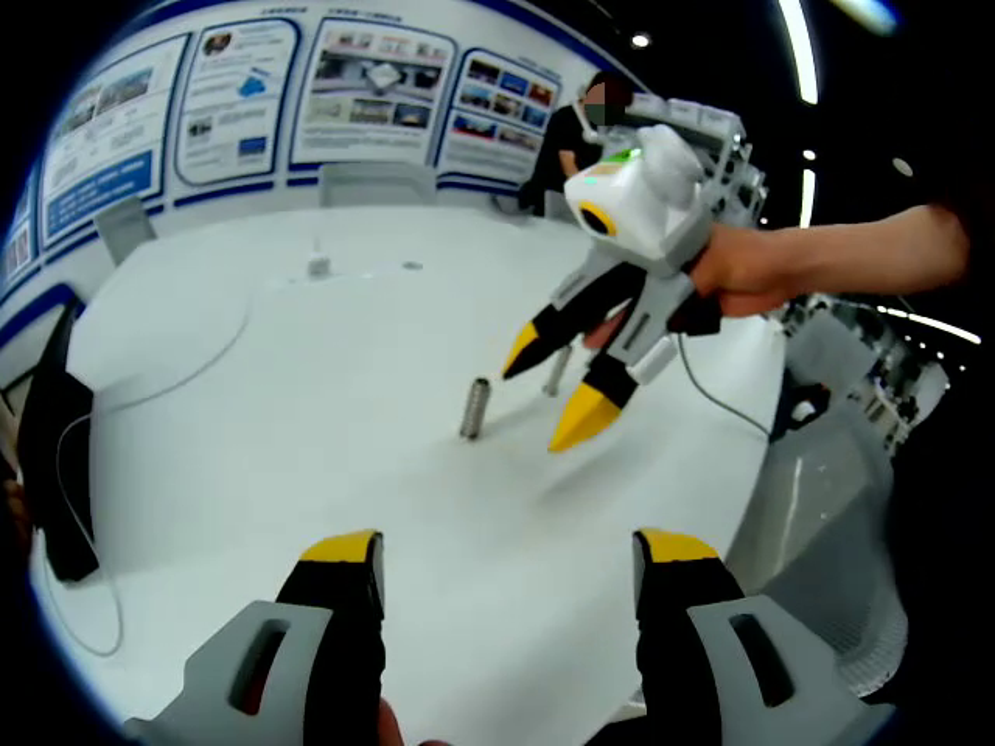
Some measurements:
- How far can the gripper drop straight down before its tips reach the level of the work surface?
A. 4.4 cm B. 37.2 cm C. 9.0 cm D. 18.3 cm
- C. 9.0 cm
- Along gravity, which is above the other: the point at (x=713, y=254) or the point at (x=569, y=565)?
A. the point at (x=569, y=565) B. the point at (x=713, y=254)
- B. the point at (x=713, y=254)
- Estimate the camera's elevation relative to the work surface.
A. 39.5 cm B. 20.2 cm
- B. 20.2 cm
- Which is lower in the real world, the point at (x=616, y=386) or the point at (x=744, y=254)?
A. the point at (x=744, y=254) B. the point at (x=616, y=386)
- B. the point at (x=616, y=386)
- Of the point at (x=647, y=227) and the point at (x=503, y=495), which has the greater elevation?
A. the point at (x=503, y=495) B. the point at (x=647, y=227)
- B. the point at (x=647, y=227)
